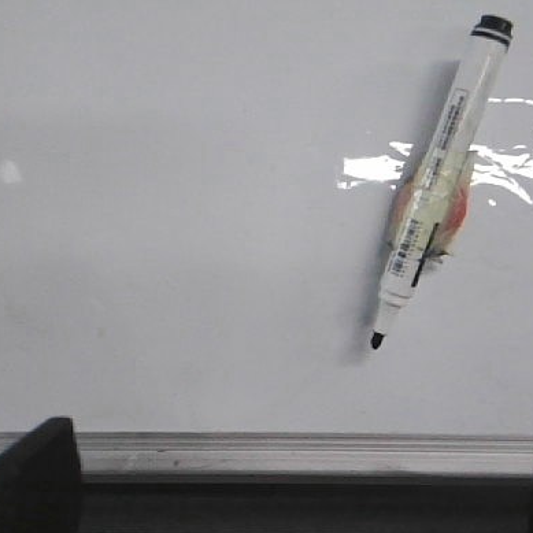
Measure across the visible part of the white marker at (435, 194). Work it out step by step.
Real size ≈ 13.0 cm
Edge pixels: (374, 331), (512, 25)
Size in the image = sqrt((512 - 374)^2 + (331 - 25)^2) = 336 px
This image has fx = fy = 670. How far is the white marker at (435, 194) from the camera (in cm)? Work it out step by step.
Distance = focal length * real size / size in the image = 670 * 13.0 / 336 = 25.9 cm
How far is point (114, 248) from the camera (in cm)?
29.0
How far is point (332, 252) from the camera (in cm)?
29.4
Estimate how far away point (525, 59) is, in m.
0.282
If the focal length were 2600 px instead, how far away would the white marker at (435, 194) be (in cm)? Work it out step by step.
Distance = focal length * real size / size in the image = 2600 * 13.0 / 336 = 100.6 cm
